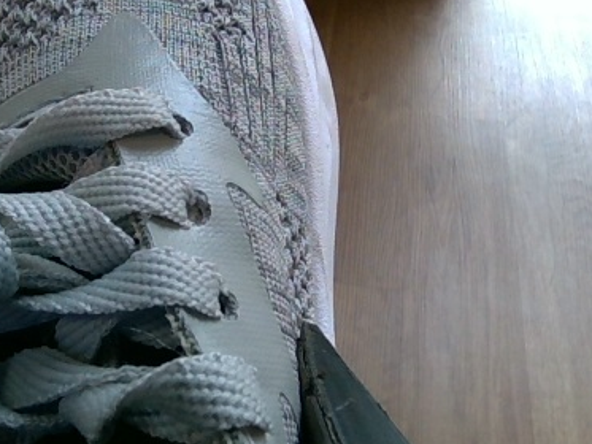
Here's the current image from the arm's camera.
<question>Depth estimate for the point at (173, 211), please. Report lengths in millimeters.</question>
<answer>It's about 77 millimeters away.</answer>
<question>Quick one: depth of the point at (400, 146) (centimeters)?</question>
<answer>Roughly 77.1 centimeters.</answer>
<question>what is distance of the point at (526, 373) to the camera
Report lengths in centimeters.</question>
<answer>Roughly 60.2 centimeters.</answer>
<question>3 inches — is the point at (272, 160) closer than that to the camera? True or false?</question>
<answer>false</answer>
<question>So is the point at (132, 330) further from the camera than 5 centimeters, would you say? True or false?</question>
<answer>true</answer>
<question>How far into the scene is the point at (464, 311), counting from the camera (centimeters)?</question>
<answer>It's 63.9 centimeters away.</answer>
